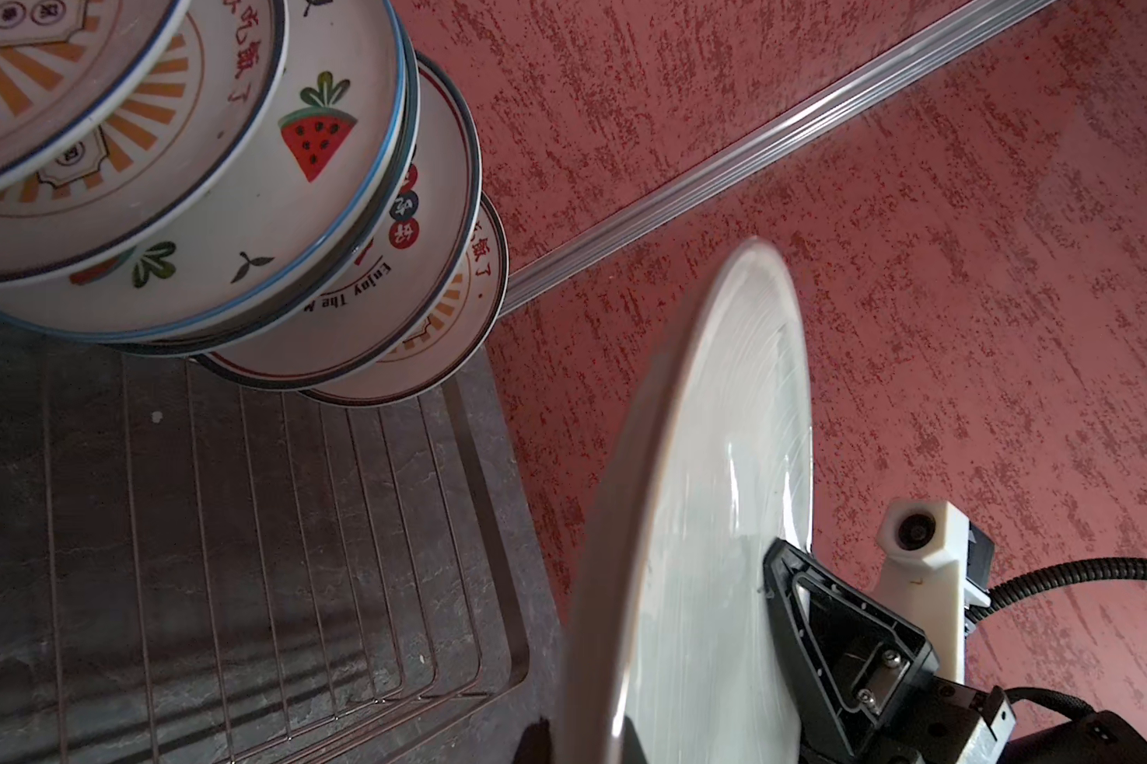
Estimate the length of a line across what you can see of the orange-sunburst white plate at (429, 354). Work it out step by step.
True size ≈ 13.9 cm
Opposite edges: (358, 406), (506, 244)
Size in the image = √((506 - 358)² + (406 - 244)²) = 219 px
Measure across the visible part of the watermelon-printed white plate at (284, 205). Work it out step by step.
True size ≈ 16.8 cm
Opposite edges: (78, 340), (406, 46)
Size in the image = √((406 - 78)² + (340 - 46)²) = 440 px
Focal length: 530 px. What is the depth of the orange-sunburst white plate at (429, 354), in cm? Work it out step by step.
Depth = focal length · true size / size in the image = 530 · 13.9 / 219 = 33.6 cm
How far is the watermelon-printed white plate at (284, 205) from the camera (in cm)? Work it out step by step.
Depth = focal length · true size / size in the image = 530 · 16.8 / 440 = 20.2 cm
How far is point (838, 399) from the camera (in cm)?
64.7
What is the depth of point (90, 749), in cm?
21.1
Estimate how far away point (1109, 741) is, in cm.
23.1
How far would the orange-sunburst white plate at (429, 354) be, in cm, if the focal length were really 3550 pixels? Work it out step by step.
Depth = focal length · true size / size in the image = 3550 · 13.9 / 219 = 225.3 cm
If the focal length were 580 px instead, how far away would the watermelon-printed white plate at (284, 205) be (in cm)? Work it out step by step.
Depth = focal length · true size / size in the image = 580 · 16.8 / 440 = 22.1 cm
